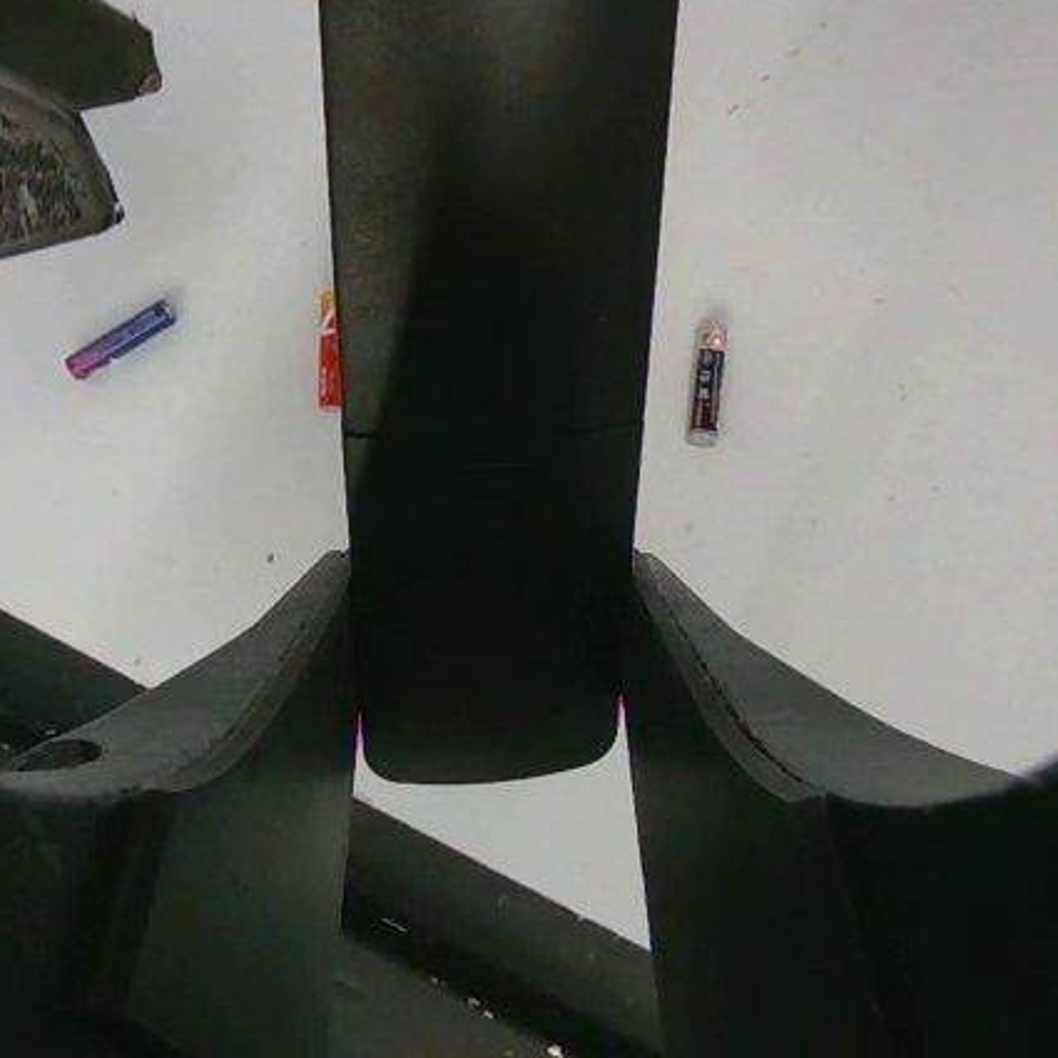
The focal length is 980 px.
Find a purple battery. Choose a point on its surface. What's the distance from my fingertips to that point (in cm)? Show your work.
Where the fingertips would meet: at (493, 577), depth ≈ 14.9 cm
Purple battery: at (145, 324), depth ≈ 36.3 cm
Forward = object depth - fingertip depth = 36.3 - 14.9 = 21.4 cm
Right of the fingertips ≈ -13.2 cm
Down from the fingertips ≈ -7.0 cm
Distance = √(forward² + right² + down²) = √(21.4² + (-13.2)² + (-7.0)²) = 26.1 cm
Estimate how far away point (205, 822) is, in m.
0.069
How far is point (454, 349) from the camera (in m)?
0.116
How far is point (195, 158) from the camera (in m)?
0.377
